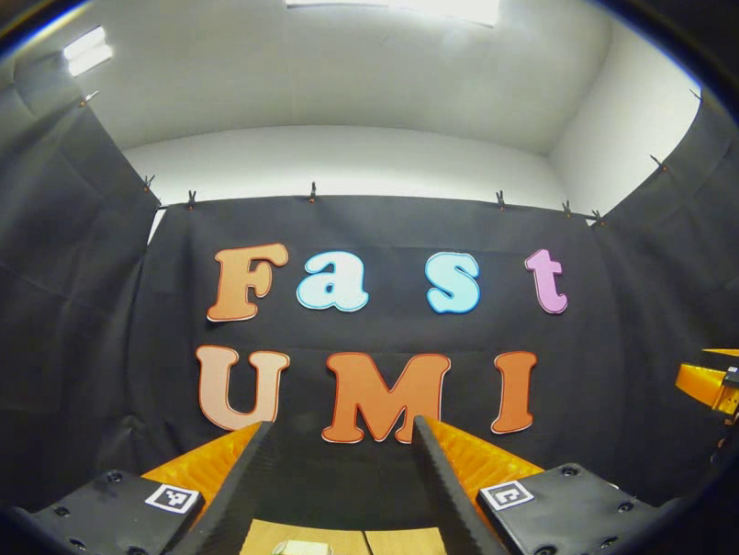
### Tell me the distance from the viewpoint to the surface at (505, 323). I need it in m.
About 0.722 meters

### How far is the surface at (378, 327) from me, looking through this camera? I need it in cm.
About 72.4 centimeters

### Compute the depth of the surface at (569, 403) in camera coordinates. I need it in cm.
About 63.9 centimeters

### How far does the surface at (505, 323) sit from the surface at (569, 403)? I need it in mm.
About 370 millimeters

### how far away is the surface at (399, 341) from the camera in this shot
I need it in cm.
About 71.3 centimeters

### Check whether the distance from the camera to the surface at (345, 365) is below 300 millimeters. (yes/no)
No

